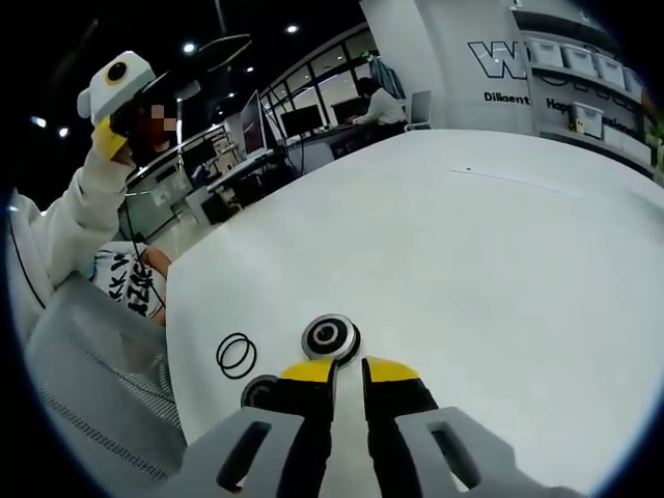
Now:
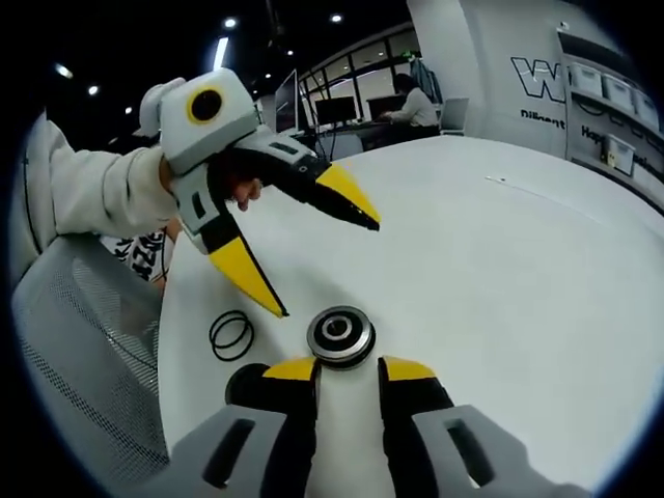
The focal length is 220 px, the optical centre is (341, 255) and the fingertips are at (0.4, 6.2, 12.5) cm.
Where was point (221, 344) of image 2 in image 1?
[229, 365]
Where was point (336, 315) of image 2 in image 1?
[324, 323]
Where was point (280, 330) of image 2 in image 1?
[278, 344]
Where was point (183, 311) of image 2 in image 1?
[187, 340]
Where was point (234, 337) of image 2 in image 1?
[240, 357]
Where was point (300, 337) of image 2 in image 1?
[296, 346]
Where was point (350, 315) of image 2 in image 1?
[335, 321]
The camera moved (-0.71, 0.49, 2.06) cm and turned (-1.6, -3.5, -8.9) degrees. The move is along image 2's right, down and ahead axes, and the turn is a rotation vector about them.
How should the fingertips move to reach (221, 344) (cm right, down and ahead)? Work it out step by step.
Match in image 1: (229, 365)
Lens distortion: too large to triangulate
Depth ≈ 15.9 cm
Right of the camera ≈ -10.4 cm
Down from the camera ≈ 7.8 cm
From the fingertips = (right, down, depth) − fingertips = (-10.4, 7.8, 15.9) − (0.4, 6.2, 12.5) = (-10.8, 1.6, 3.4) cm
If I closed now, would that point be between the fingertips? no
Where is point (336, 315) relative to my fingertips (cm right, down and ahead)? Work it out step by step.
Match in image 1: (324, 323)
Lens distortion: small
Corrected for the turn = (324, 323) rotated by (1.6, 3.5, 8.9) degrees = (328, 314)
Disparity in x = 328 − 336 = -8 px, too small to triangulate
Depth ≈ 14.0 cm
Right of the camera ≈ -0.3 cm
Down from the camera ≈ 4.0 cm
From the fingertips = (right, down, depth) − fingertips = (-0.3, 4.0, 14.0) − (0.4, 6.2, 12.5) = (-0.7, -2.2, 1.5) cm
If I closed now, would that point be between the fingertips? no
